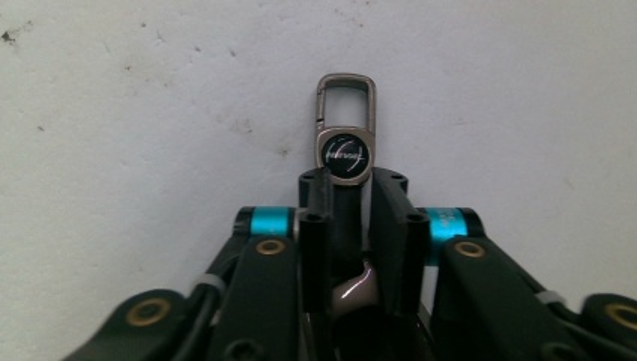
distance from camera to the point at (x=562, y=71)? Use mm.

The camera is 128 millimeters from the point at (x=562, y=71).

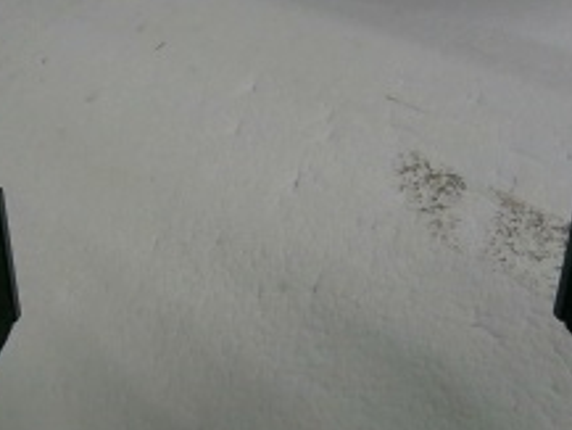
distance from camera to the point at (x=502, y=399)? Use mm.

The camera is 128 millimeters from the point at (x=502, y=399).

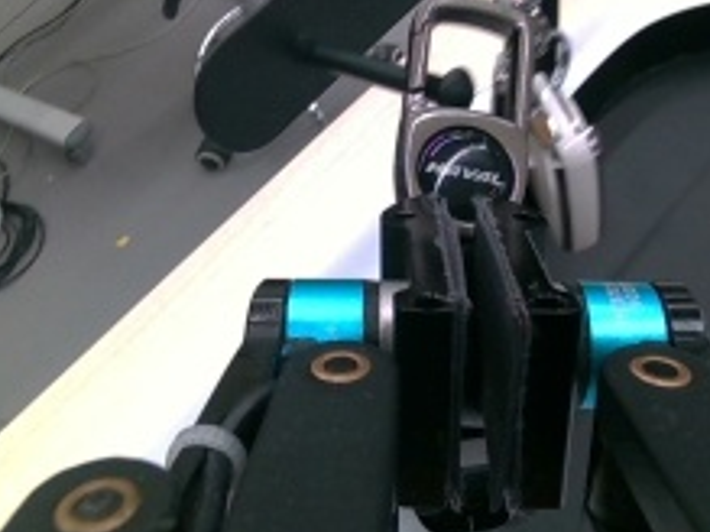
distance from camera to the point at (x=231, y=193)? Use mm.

The camera is 1216 millimeters from the point at (x=231, y=193).

